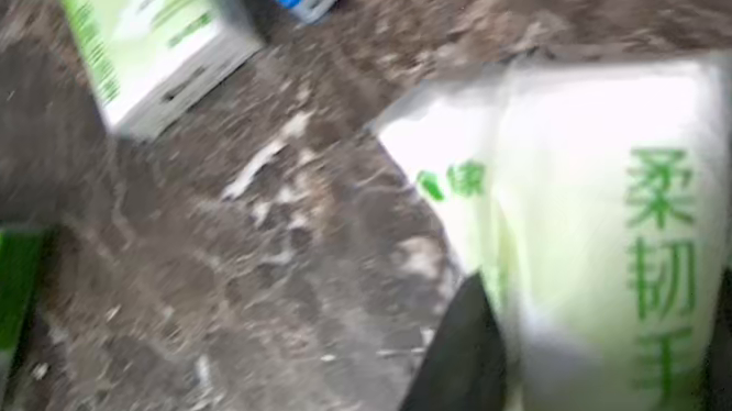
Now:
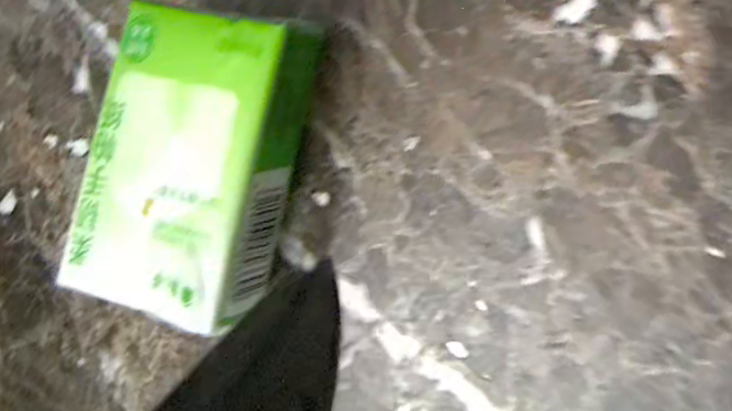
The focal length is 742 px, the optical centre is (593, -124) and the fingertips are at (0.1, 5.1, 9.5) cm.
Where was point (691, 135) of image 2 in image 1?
[315, 271]
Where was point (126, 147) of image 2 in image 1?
out of view
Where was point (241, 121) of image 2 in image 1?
out of view
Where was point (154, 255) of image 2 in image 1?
out of view
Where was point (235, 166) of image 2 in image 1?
out of view
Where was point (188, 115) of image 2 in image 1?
out of view
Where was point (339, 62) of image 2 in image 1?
[59, 254]
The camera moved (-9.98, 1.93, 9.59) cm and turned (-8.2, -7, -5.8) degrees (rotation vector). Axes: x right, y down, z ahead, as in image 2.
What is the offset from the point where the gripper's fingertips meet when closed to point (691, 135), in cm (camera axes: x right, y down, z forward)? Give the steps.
Match in image 1: (315, 271)
Lens distortion: small
With the camera's turn undone = (315, 271) rotated by (8.2, 7, 5.8) degrees = (398, 110)
Disparity in x = 398 - 691 = -293 px
Pixels from centre = 398 - 593 = -195 px
Depth = (focal length × move right - pixels from centre × move ahead) / disparity = (742 × (-9.98) - (-195) × 9.59) / (-293) = (-7405.16 - (-1870.05)) / (-293) = -5535.11 / (-293) = 18.9 cm
Right of the camera ≈ 2.5 cm
Down from the camera ≈ 6.2 cm
Offset = (right, down, depth) - fingertips = (2.5, 6.2, 18.9) - (0.1, 5.1, 9.5) = (2.4, 1.1, 9.4) cm
Between the fingers? no
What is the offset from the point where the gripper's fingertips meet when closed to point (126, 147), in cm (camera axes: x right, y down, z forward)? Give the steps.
Match in image 1: out of view, so can't triangulate
Depth by eye ≈ 20.0 cm
Right of the camera ≈ -12.6 cm
Down from the camera ≈ 6.8 cm
Offset = (right, down, depth) - fingertips = (-12.6, 6.8, 20.0) - (0.1, 5.1, 9.5) = (-12.7, 1.7, 10.5) cm
Between the fingers? no
